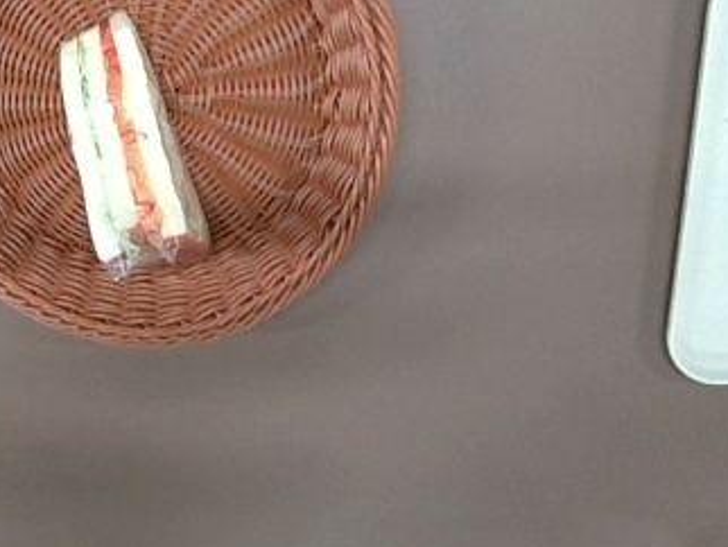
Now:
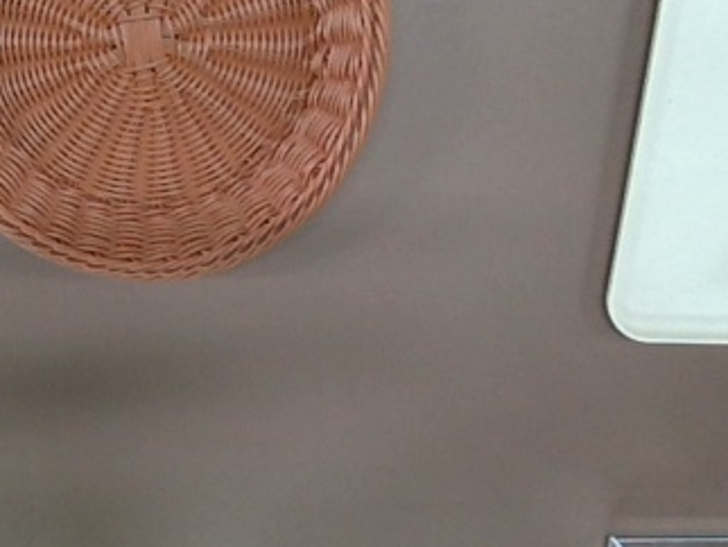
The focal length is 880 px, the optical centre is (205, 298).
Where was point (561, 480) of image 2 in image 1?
[628, 533]
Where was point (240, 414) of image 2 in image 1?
[273, 473]
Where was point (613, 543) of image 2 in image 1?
out of view
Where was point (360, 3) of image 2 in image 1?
[365, 43]
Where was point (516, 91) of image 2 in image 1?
[550, 121]
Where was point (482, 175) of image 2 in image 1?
[518, 213]
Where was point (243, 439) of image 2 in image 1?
[278, 499]
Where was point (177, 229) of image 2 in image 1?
[191, 289]
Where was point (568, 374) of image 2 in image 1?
[628, 420]
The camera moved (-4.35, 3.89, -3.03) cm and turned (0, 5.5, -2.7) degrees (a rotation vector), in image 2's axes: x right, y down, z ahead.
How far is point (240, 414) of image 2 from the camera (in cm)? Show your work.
Same point in image 1: (273, 473)
Lens distortion: small
Without the rotation = (273, 473) rotated by (0, -5.5, 2.7) degrees = (180, 474)
Shift in x = 180 - 240 = -60 px
Pixels from centre = 180 - 205 = -25 px
Depth = (focal length * move right - pixels from centre * move ahead) / shift = (880 * (-4.35) - (-25) * (-3.03)) / (-60) = (-3828 - 75.75) / (-60) = -3903.75 / (-60) = 65.1 cm
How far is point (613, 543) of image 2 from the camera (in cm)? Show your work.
Same point in image 1: out of view, so can't triangulate
Estimated depth ≈ 68.0 cm
